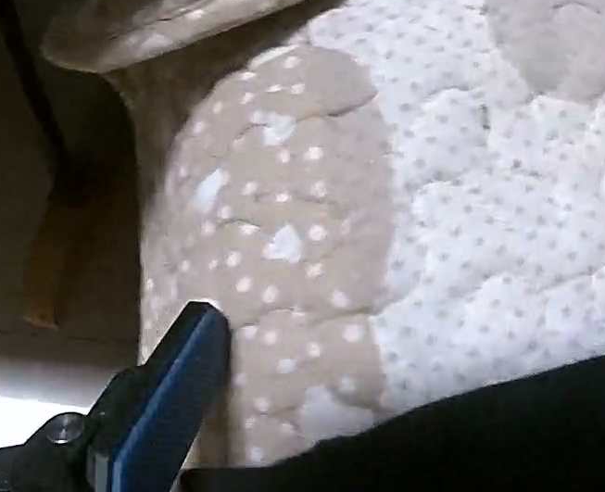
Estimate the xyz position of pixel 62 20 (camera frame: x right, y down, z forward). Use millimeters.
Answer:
(-77, -64, 155)

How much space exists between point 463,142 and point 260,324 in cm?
5.9

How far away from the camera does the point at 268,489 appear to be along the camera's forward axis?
10.9 centimetres

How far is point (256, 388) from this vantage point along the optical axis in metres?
0.119

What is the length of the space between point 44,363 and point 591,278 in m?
0.424

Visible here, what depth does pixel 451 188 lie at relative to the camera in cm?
11.7

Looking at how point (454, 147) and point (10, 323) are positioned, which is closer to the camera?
point (454, 147)

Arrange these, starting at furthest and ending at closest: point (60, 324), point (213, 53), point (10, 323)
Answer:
point (10, 323)
point (60, 324)
point (213, 53)

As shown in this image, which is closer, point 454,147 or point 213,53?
point 454,147

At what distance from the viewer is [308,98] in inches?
5.07

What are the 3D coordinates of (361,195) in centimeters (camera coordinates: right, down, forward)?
(1.3, -1.1, 12.0)

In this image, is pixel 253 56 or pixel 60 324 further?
pixel 60 324

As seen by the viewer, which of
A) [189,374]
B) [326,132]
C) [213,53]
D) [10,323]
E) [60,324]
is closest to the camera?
[189,374]

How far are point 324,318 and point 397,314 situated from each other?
15 millimetres

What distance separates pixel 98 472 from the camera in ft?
0.247

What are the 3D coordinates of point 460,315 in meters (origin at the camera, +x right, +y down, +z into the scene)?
(0.031, 0.014, 0.110)

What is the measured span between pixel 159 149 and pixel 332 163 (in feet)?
0.213

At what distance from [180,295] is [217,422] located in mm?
34

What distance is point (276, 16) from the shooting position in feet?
0.452

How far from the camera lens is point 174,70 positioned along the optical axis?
153 mm

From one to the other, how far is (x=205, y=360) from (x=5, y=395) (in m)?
0.387

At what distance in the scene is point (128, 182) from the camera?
415 mm

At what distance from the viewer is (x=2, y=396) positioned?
408 mm
